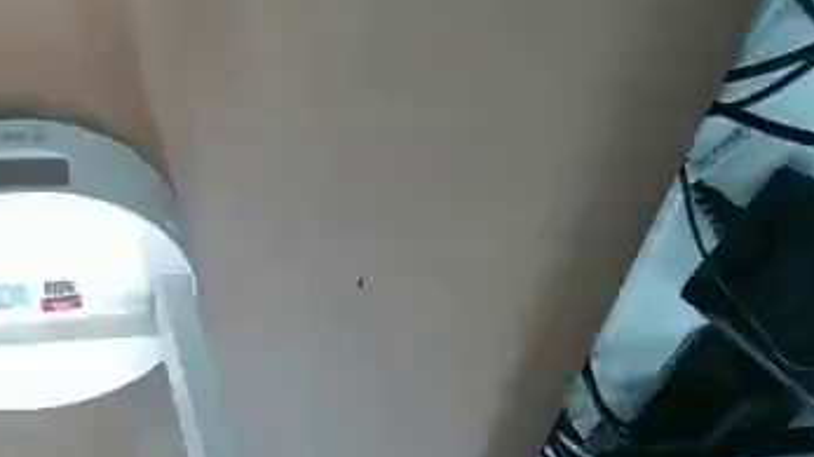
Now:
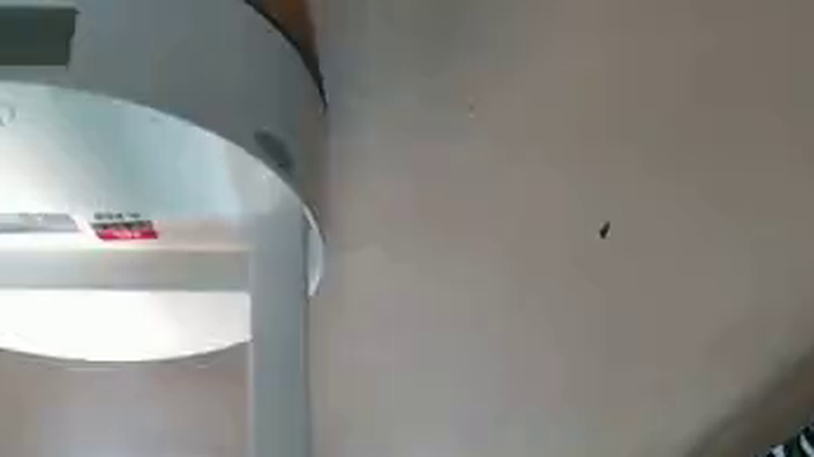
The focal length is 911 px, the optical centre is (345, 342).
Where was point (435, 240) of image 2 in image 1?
[255, 309]
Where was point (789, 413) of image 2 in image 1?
[538, 410]
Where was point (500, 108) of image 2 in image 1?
[275, 212]
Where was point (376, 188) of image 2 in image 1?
[211, 277]
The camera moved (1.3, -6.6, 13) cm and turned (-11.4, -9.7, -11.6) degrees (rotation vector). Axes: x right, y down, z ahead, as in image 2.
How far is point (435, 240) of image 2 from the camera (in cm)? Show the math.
Match in image 1: (255, 309)
Lens distortion: small
With the camera's turn undone = (255, 309) rotated by (11.4, 9.7, 11.6) degrees = (436, 122)
Disparity in y = 122 - 240 = -118 px
Pixels from centre = 122 - 342 = -220 px
Depth = (focal length * move down - pixels from centre * move ahead) / disparity = (911 * (-6.6) - (-220) * 13) / (-118) = (-6012.6 - (-2860)) / (-118) = -3152.6 / (-118) = 26.7 cm
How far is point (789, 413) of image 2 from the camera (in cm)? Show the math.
Match in image 1: (538, 410)
Lens distortion: small
With the camera's turn undone = (538, 410) rotated by (11.4, 9.7, 11.6) degrees = (706, 284)
Disparity in y = 284 - 413 = -129 px
Pixels from centre = 284 - 342 = -58 px
Depth = (focal length * move down - pixels from centre * move ahead) / disparity = (911 * (-6.6) - (-58) * 13) / (-129) = (-6012.6 - (-754)) / (-129) = -5258.6 / (-129) = 40.8 cm
